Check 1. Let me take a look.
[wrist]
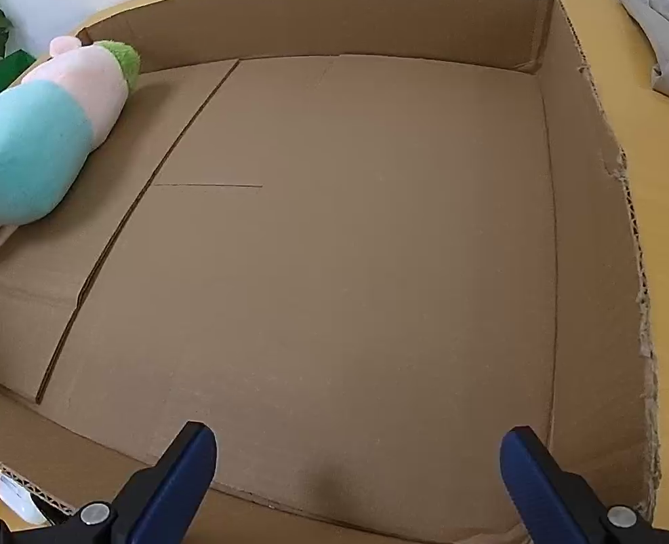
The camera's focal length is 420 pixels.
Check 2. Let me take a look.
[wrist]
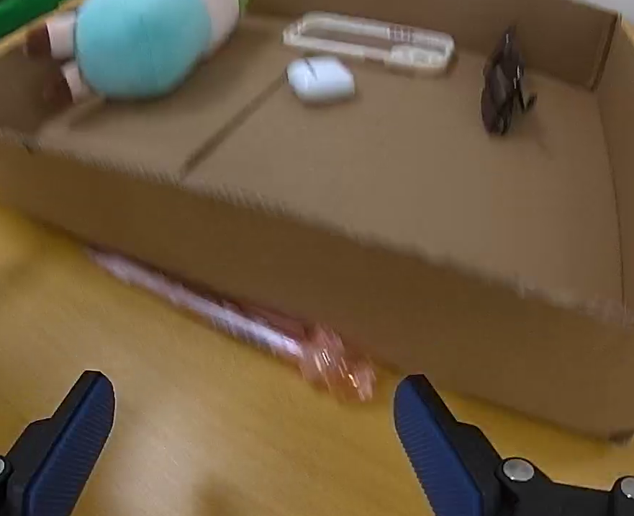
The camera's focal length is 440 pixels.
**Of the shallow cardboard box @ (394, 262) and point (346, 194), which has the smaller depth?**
It looks like the shallow cardboard box @ (394, 262) is nearer.

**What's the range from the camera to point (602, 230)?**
Roughly 222 mm from the viewpoint.

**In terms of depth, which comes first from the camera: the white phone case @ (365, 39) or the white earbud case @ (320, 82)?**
The closer one is the white earbud case.

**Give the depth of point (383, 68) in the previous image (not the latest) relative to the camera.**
313 mm, roughly.

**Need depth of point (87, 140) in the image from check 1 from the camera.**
Estimated at 289 mm.

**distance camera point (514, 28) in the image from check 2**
It's roughly 333 mm from the lens.

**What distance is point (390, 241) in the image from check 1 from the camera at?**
It's about 223 mm away.

